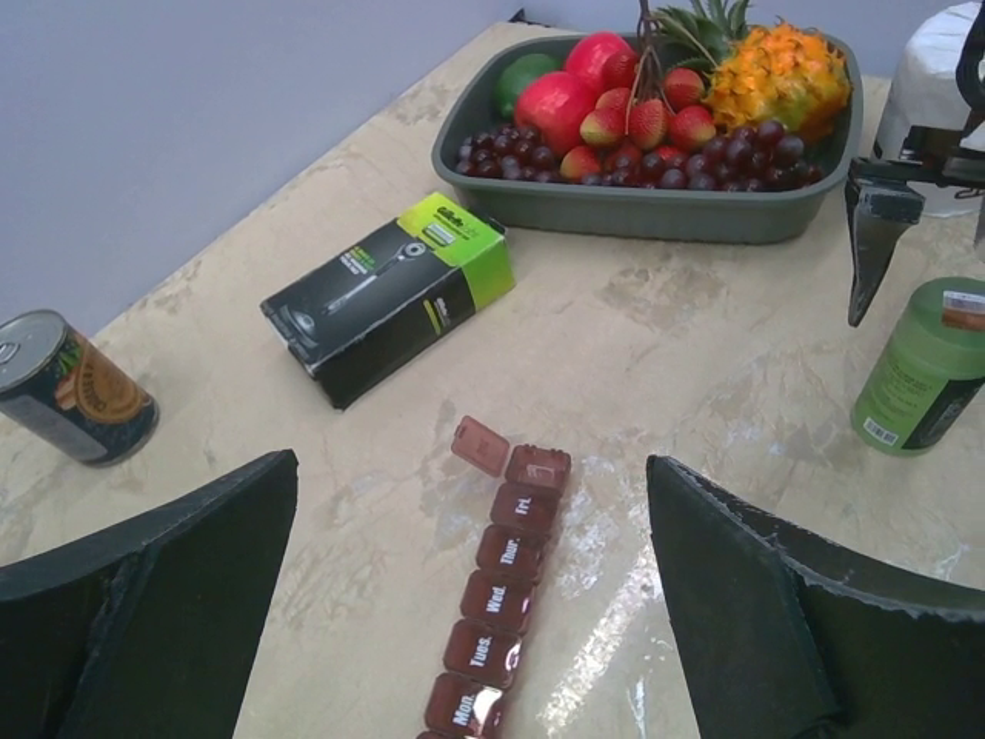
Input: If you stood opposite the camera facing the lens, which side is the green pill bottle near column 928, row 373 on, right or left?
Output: left
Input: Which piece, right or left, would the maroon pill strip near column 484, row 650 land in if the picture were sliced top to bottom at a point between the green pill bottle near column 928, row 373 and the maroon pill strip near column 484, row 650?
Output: left
